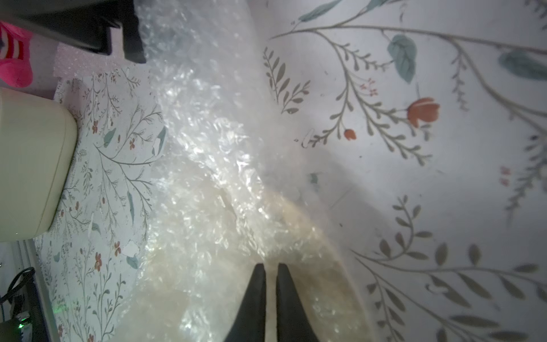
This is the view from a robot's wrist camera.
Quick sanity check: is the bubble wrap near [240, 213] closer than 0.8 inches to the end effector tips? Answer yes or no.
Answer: No
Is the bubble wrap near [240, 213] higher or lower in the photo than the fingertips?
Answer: Higher
